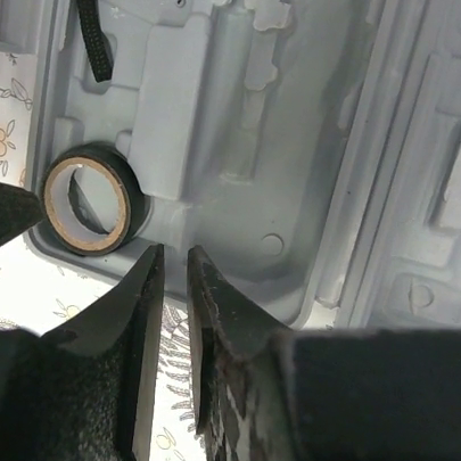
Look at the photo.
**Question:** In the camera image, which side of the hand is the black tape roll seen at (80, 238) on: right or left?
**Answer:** left

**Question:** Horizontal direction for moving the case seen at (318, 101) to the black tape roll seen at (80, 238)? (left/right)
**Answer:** left

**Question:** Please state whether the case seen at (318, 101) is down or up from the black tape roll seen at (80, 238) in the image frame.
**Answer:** up

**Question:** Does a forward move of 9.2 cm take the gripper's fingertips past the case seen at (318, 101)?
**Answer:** yep

